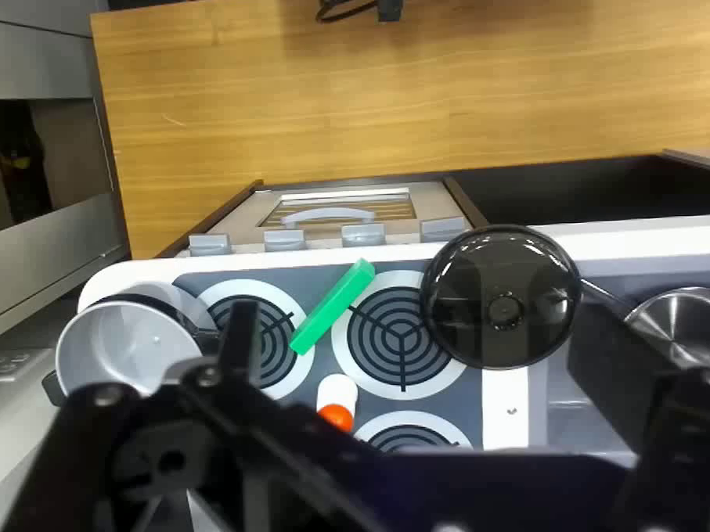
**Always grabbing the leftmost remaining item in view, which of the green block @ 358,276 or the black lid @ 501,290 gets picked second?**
the black lid

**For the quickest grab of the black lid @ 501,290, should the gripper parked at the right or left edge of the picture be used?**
right

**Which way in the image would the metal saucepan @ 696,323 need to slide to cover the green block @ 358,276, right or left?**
left

